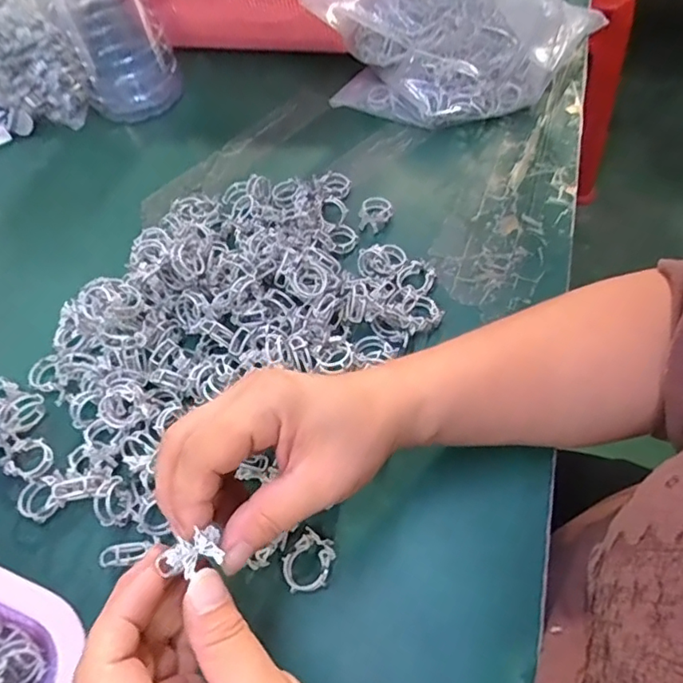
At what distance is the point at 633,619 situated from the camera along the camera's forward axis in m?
0.20

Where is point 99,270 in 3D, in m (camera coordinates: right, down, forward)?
(-0.201, -0.059, 0.441)

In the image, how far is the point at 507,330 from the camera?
1.004 feet

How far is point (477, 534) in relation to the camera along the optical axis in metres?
0.30

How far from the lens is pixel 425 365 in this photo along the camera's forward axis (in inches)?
11.02

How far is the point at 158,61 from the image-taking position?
534 millimetres

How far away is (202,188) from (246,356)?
0.21m

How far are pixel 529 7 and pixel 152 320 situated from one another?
0.41 metres

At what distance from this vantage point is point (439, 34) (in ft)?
1.49

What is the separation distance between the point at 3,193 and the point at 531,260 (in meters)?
0.49

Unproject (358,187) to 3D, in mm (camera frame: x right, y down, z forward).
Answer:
(15, -135, 466)

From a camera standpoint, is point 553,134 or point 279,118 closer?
point 553,134

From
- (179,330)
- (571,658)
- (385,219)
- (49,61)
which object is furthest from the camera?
(49,61)

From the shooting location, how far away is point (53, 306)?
1.415 feet

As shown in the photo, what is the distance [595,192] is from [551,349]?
3.792 ft

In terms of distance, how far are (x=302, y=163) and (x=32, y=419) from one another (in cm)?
30.9

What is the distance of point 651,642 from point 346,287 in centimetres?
25.9

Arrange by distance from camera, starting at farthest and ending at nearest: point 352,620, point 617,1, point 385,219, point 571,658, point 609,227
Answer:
point 609,227, point 617,1, point 385,219, point 352,620, point 571,658

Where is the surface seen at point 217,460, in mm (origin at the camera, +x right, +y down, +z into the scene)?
(-50, 48, 216)

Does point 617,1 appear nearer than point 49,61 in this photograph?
No

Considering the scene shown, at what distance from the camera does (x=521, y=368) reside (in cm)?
28.1

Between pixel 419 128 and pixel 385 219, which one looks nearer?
pixel 385 219

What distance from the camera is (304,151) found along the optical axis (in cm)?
50.3
